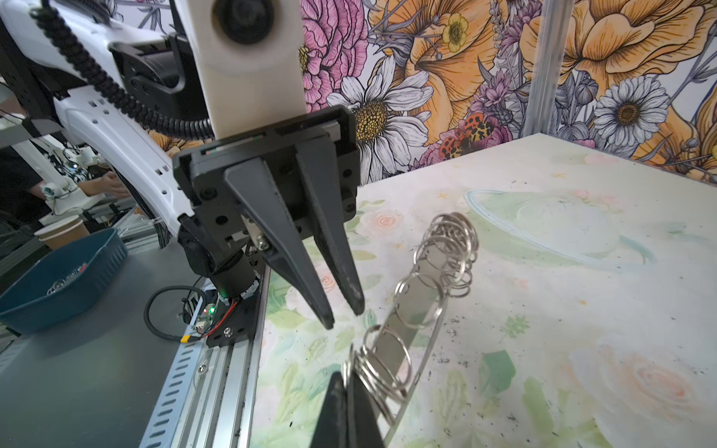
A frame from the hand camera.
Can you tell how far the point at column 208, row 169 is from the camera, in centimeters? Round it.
The camera is 12 cm from the point at column 208, row 169.
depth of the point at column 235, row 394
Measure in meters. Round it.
I'd estimate 0.30 m.
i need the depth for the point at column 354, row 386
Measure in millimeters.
It's roughly 77 mm from the lens.
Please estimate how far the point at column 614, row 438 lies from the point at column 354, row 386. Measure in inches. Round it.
About 11 in, straight-line.
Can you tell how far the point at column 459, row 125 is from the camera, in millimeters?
Estimated at 715 mm.
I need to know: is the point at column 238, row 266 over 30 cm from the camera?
Yes.
